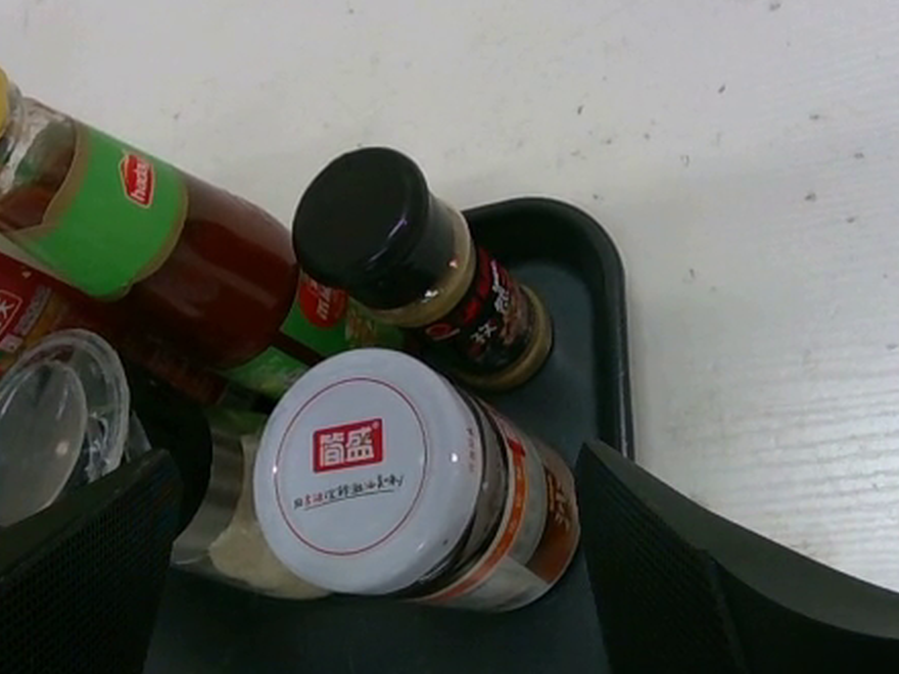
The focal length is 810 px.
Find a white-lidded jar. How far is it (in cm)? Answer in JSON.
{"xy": [395, 489], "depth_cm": 19.1}
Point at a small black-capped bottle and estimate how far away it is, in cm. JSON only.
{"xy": [379, 237], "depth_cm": 20.6}
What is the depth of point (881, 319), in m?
0.239
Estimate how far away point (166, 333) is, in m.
0.234
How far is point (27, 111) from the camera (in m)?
0.181
